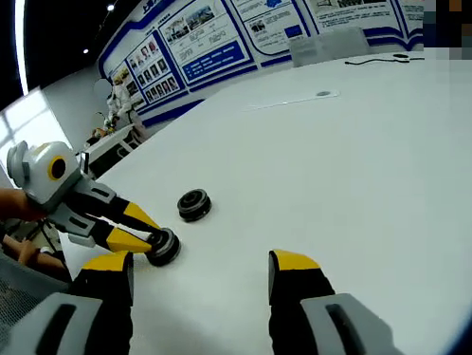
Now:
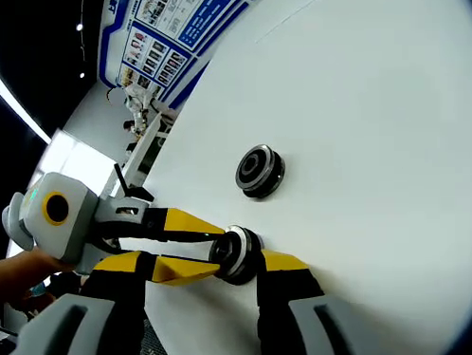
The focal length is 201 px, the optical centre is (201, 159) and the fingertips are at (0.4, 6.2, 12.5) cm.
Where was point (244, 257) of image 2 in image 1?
[167, 247]
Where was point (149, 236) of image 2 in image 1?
[110, 214]
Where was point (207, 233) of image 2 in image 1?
[149, 225]
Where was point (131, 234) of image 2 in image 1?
[96, 208]
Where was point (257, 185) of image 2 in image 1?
[189, 211]
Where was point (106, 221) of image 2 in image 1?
[82, 193]
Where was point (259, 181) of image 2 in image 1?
[191, 209]
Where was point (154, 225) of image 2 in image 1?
[116, 208]
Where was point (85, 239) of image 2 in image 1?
[62, 198]
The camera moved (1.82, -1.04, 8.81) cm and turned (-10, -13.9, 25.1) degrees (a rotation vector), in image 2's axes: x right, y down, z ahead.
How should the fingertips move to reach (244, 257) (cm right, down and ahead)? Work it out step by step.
In image 1: (167, 247)
Lens distortion: significant, but it mostly cancels in the depth
Corrected for the turn = (167, 247) rotated by (10, 13.9, -25.1) degrees = (246, 205)
Disparity in y = 205 − 257 = -52 px
Pixels from centre = 205 − 159 = 46 px
Depth = (focal length × move down − pixels from centre × move ahead) / disparity = (201 × (-1.04) − 46 × 8.81) / (-52) = (-209.04 − 405.26) / (-52) = -614.3 / (-52) = 11.8 cm
Right of the camera ≈ 2.9 cm
Down from the camera ≈ 6.4 cm
Offset = (right, down, depth) − fingertips = (2.9, 6.4, 11.8) − (0.4, 6.2, 12.5) = (2.5, 0.2, -0.7) cm
Is that point where the fingertips would close? maybe
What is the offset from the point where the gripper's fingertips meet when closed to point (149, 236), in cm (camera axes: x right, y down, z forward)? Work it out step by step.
In image 1: (110, 214)
Lens distortion: too large to triangulate
Depth ≈ 15.8 cm
Right of the camera ≈ -4.4 cm
Down from the camera ≈ 6.6 cm
Offset = (right, down, depth) − fingertips = (-4.4, 6.6, 15.8) − (0.4, 6.2, 12.5) = (-4.8, 0.4, 3.3) cm
Is that point where the fingertips would close? no
